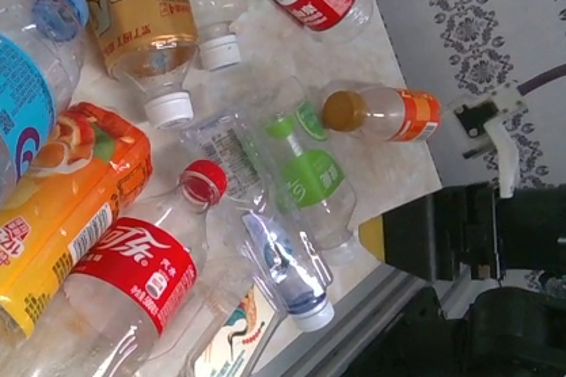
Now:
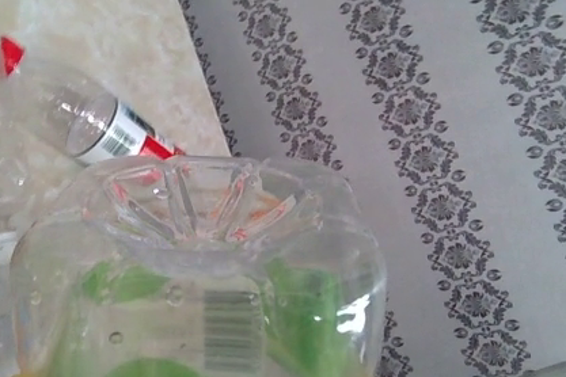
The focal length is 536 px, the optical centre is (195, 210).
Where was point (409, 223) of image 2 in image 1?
[561, 48]
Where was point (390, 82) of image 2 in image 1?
out of view
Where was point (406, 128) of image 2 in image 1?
out of view
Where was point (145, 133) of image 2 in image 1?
out of view
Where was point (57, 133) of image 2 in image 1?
out of view
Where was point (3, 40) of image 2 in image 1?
out of view
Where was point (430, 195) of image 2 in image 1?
out of view
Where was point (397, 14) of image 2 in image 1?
out of view
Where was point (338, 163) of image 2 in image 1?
out of view
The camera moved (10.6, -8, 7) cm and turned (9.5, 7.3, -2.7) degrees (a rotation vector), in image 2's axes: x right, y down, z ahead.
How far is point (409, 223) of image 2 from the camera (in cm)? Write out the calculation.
Match in image 1: (561, 48)
Lens distortion: too large to triangulate
Depth by eye ≈ 64.8 cm
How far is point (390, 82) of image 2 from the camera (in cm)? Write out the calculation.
Match in image 1: out of view, so can't triangulate
Depth by eye ≈ 63.8 cm
